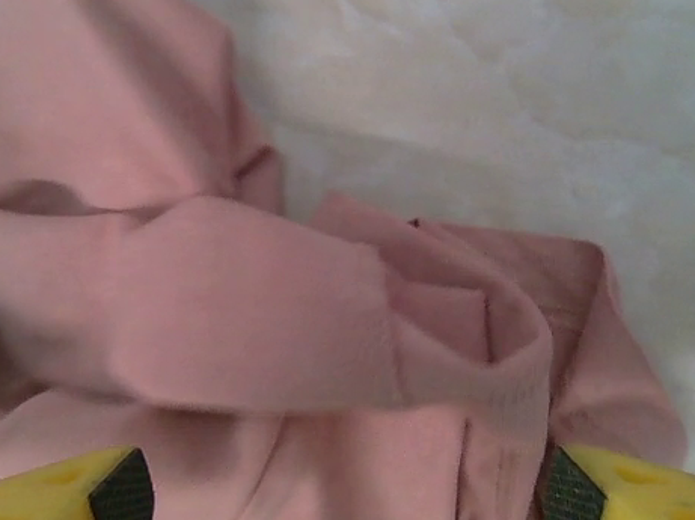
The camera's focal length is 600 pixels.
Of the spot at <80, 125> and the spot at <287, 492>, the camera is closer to the spot at <287, 492>.
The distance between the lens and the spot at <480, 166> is 17 centimeters.
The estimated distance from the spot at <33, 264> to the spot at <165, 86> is 6 centimeters.
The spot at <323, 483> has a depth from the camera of 14 centimeters.
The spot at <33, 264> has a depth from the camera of 17 centimeters.
